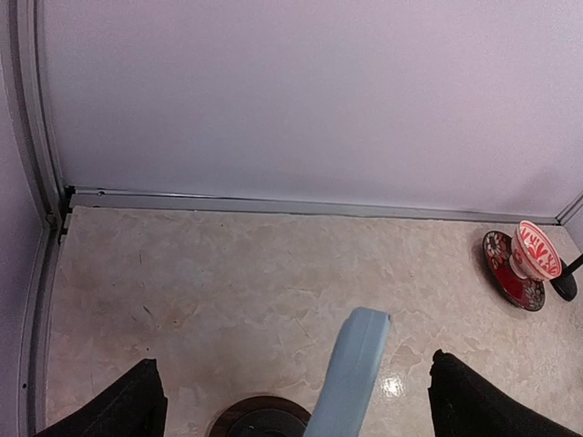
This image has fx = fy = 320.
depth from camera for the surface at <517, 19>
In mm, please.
The surface at <517, 19> sits about 258 millimeters away.

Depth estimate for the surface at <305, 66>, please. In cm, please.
It's 27.9 centimeters away.

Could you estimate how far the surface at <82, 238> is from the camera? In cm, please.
It's 27.0 centimeters away.

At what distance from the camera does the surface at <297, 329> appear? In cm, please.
Looks like 28.7 centimeters.

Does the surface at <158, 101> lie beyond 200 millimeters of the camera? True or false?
True.

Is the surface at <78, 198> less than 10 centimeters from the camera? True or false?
False.

